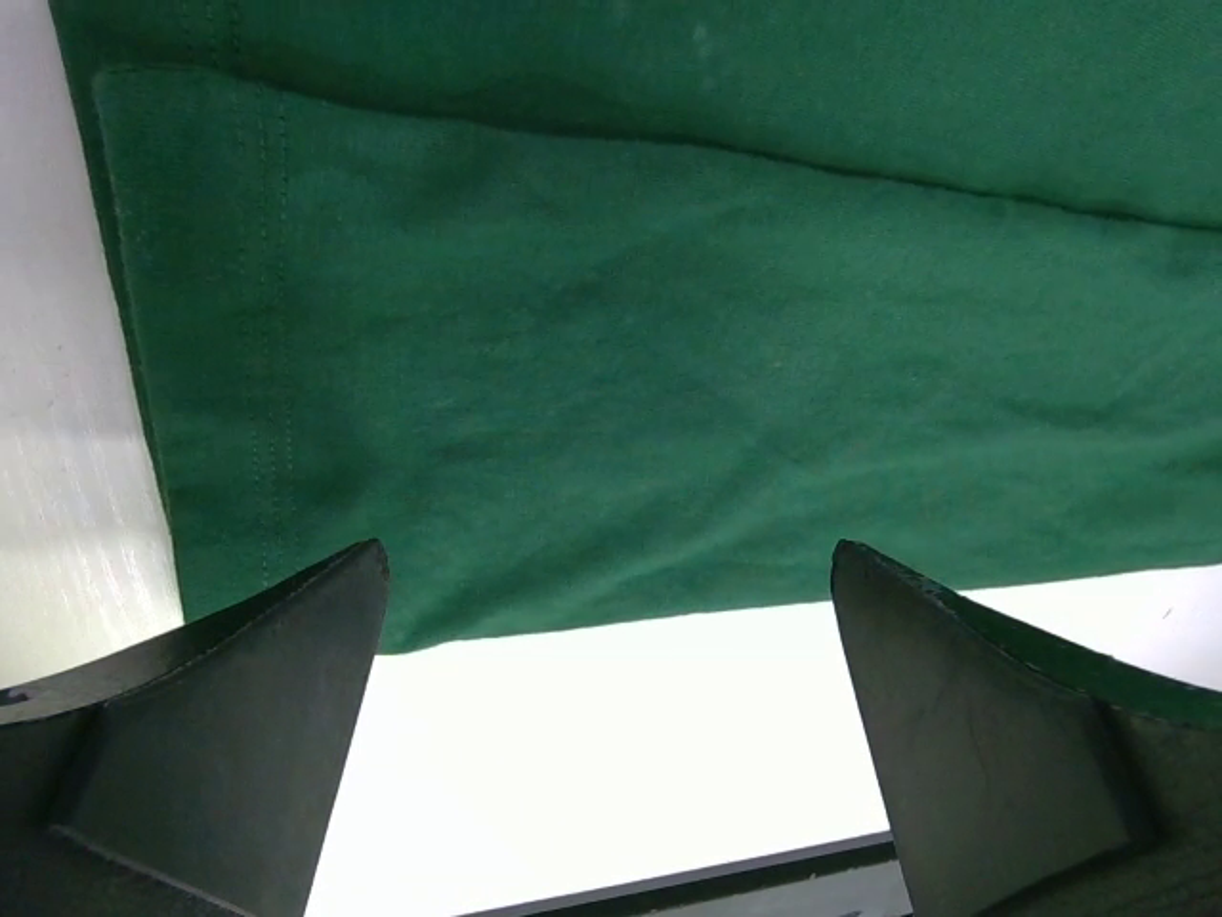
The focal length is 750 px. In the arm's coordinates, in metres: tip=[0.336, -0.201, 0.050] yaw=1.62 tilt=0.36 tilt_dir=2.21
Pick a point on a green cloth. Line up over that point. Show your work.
Green cloth: at (629, 365)
Spot straight below the gripper: (565, 456)
Offset right in the image ≈ 0.015 m
Offset up in the image ≈ 0.022 m
Image right, in the arm's axes = (cos(yaw), sin(yaw)) = (cos(1.62), sin(1.62)) = (-0.049, 0.999)
Image up, in the arm's axes = (-sin(yaw), cos(yaw)) = (-0.999, -0.049)
Move = offset right · image right + offset up · image up = 0.015 · (-0.049, 0.999) + 0.022 · (-0.999, -0.049) = (-0.023, 0.014) m
Target = tip + move = (0.336, -0.201) + (-0.023, 0.014) = (0.313, -0.187) m
Distance to move = √((-0.023)² + 0.014²) = 0.027 m
Lined up before the move (within 0.02 m)? 0.027 ≥ 0.02, so no
